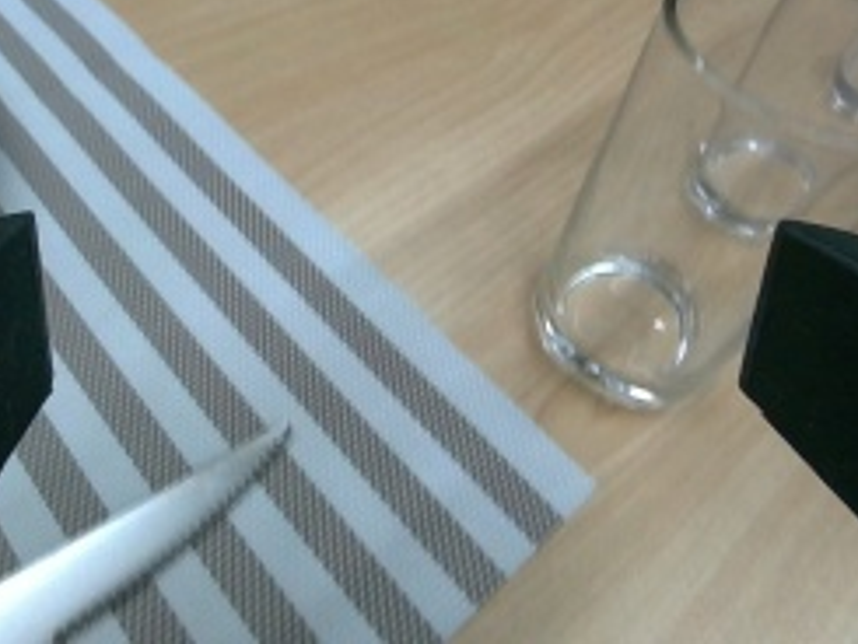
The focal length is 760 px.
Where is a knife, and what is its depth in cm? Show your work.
Pixel: (43, 600)
Opposite edges: (96, 531), (127, 586)
Apparent span = √((127 − 96)² + (586 − 531)²) = 63 px
Real span ≈ 1.5 cm
Depth = focal length × real span / apparent span = 760 × 1.5 / 63 = 18.1 cm
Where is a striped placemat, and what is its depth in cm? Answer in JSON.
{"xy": [236, 327], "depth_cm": 22.9}
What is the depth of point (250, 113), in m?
0.288
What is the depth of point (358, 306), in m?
0.237
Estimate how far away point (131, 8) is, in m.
0.325
